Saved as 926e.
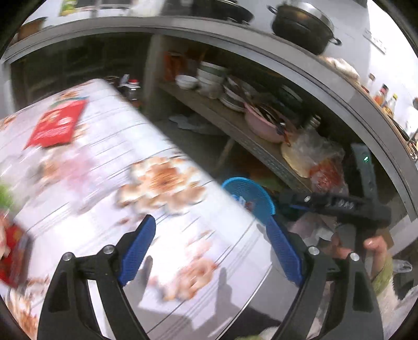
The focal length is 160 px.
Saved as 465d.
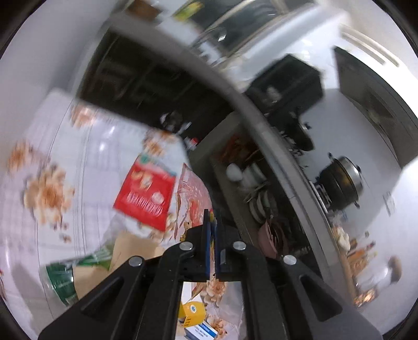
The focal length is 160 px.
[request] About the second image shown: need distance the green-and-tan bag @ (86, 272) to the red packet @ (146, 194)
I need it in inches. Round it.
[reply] 10 inches.
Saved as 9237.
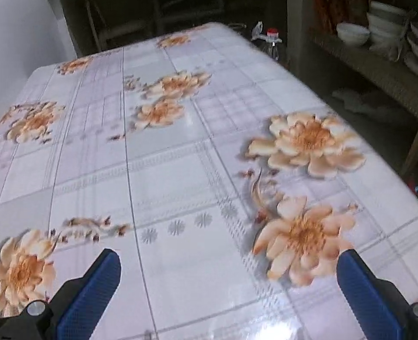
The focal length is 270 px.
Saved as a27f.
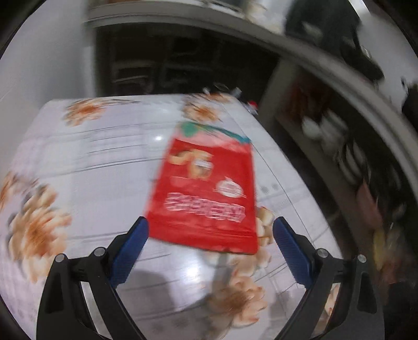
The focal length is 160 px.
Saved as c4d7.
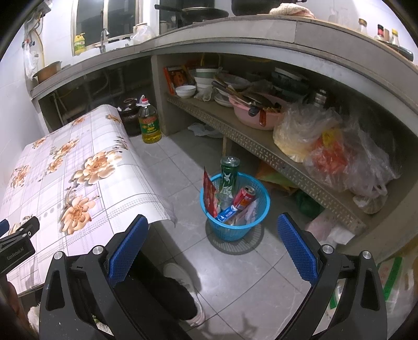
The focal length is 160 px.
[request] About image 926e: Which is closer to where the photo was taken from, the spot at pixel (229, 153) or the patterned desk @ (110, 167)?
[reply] The patterned desk @ (110, 167).
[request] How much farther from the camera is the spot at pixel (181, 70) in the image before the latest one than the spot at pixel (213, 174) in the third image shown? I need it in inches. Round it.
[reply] 26 inches.
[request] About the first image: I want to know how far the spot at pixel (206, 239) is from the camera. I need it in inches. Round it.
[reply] 8 inches.
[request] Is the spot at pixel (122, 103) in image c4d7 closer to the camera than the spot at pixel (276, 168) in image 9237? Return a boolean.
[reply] False
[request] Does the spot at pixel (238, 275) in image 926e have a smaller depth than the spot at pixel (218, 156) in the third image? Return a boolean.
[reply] True
